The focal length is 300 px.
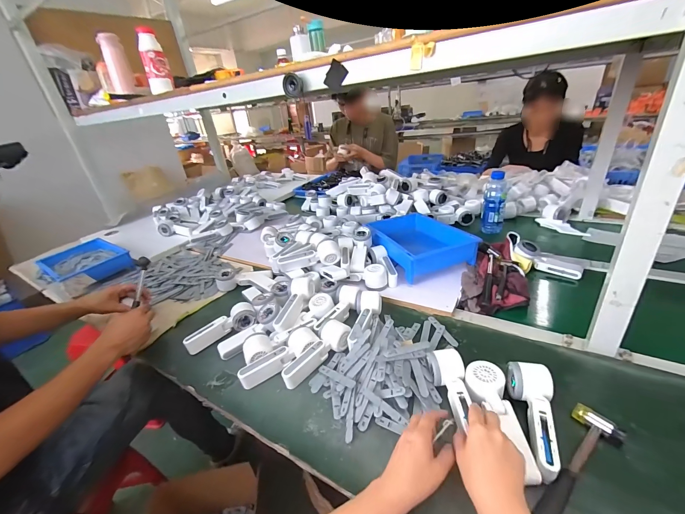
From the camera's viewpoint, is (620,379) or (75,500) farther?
(75,500)

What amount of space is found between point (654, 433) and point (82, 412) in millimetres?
1092

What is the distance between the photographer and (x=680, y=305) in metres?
1.52

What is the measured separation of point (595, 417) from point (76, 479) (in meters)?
0.98

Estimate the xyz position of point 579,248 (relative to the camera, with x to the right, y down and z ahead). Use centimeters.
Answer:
(85.1, -3.0, 107.4)

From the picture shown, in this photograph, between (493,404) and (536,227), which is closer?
(493,404)

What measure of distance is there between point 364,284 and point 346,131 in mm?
1525

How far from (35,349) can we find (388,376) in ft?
6.21

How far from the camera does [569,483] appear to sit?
0.38m

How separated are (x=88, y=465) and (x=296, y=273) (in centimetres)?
61.6

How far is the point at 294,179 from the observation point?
6.414ft

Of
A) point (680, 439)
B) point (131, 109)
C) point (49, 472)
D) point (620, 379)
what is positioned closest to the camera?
point (680, 439)

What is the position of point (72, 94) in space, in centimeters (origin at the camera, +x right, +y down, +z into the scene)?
(-125.3, -75.4, 138.4)

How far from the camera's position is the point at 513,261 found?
32.81 inches

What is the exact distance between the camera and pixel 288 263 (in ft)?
2.68

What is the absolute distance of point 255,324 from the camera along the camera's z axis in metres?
0.72

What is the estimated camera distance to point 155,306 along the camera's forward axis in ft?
2.84

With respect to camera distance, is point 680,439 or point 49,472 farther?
point 49,472

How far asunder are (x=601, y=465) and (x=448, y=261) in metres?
0.50

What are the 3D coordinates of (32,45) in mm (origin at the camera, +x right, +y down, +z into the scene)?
(-1377, -941, 1326)

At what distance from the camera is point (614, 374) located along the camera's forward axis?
51.7 cm

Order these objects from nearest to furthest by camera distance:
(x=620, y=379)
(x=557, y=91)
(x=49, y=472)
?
(x=620, y=379), (x=49, y=472), (x=557, y=91)

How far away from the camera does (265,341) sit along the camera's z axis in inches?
24.56
